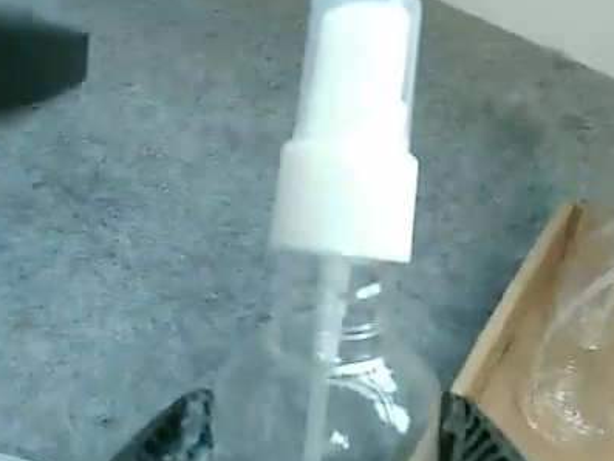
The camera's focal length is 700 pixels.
Q1. Seen from the camera, which is farther off, the spot at pixel <276, 415> or the spot at pixel <177, 231>? Answer in a sentence.
A1. The spot at pixel <177, 231> is the farther one.

Q2. What's the distance to the spot at pixel <266, 174> from the camera position? Roughly is fine. Tell me briefly.
A2. Maybe 0.36 m.

Q3. depth from camera for the spot at pixel <198, 237>
Roughly is fine. Answer in a sentence.
A3. The spot at pixel <198, 237> sits about 0.33 m away.

Q4. Calculate the distance from the spot at pixel <173, 34> to the spot at pixel <276, 415>. Roughly is fine. Tell me briefly.
A4. Close to 0.37 m.

Q5. Distance, the spot at pixel <198, 237> to the spot at pixel <28, 378>? Roughly is fine. Tell me briefly.
A5. Estimated: 0.10 m.

Q6. Need the farther of the spot at pixel <173, 34> and the spot at pixel <223, 351> from the camera. Answer in a sentence.
A6. That's the spot at pixel <173, 34>.

Q7. depth of the spot at pixel <28, 378>
Roughly is fine. Tell me briefly.
A7. 0.28 m, roughly.

